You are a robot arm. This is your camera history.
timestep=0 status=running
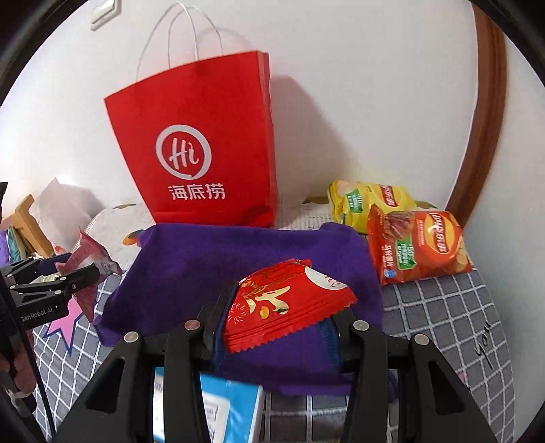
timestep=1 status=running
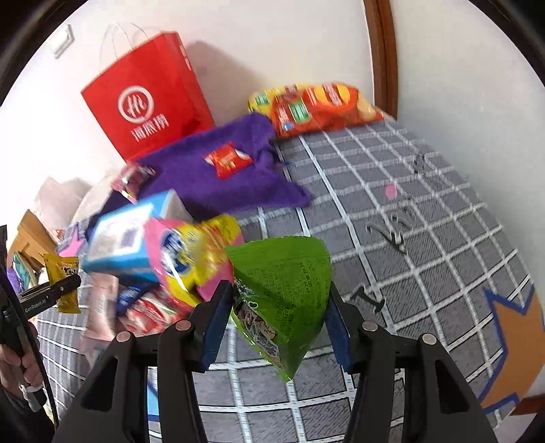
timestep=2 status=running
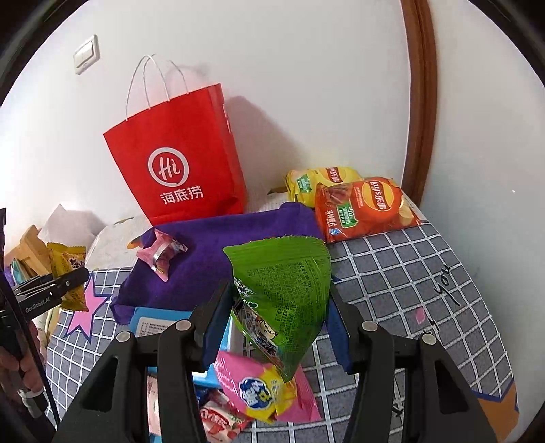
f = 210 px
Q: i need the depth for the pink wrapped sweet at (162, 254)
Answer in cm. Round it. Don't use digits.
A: Thirty-three centimetres.
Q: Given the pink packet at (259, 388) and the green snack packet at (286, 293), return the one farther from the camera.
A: The pink packet.
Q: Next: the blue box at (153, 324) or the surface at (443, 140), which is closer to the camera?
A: The blue box at (153, 324).
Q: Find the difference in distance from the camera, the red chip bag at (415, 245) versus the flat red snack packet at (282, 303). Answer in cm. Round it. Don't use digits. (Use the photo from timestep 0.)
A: Seventeen centimetres.
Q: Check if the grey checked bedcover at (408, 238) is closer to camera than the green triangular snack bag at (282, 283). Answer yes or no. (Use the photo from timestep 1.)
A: No.
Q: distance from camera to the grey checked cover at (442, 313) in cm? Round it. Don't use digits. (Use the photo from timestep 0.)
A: Twenty-one centimetres.
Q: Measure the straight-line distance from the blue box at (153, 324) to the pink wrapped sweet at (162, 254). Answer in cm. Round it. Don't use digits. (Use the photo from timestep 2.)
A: Fourteen centimetres.
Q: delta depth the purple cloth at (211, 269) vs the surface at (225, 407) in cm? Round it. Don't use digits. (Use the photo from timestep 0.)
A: Seventeen centimetres.
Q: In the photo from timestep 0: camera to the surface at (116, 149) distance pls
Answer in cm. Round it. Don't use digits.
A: Thirty-five centimetres.
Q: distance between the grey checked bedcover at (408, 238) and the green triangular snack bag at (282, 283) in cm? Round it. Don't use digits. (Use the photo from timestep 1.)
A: Fifteen centimetres.
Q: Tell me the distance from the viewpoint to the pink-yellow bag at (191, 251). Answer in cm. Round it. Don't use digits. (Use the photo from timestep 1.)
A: Fifteen centimetres.
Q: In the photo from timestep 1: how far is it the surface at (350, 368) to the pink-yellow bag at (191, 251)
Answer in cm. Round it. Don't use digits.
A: Thirteen centimetres.
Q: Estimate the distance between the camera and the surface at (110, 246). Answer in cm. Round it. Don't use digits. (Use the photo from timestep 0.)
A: Thirty-four centimetres.
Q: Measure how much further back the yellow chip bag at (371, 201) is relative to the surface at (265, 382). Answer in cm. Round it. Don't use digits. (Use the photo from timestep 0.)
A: Sixteen centimetres.
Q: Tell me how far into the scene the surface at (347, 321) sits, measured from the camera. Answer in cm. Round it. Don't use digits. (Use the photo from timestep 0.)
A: Eight centimetres.
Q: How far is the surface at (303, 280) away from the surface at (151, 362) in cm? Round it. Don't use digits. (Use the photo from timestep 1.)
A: Eight centimetres.
